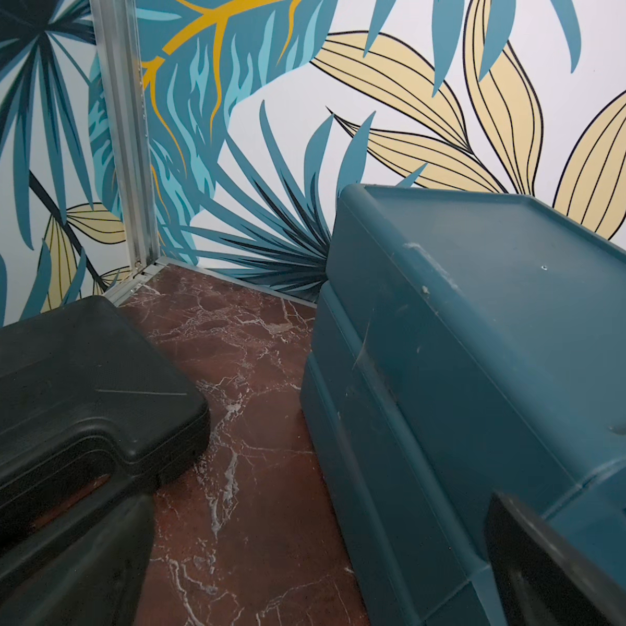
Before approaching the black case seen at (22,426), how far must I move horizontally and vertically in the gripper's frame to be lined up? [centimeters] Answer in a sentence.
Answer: The in-plane displacement from the gripper axis to the black case seen at (22,426) amounts to 20.5cm left and 8.8cm down.
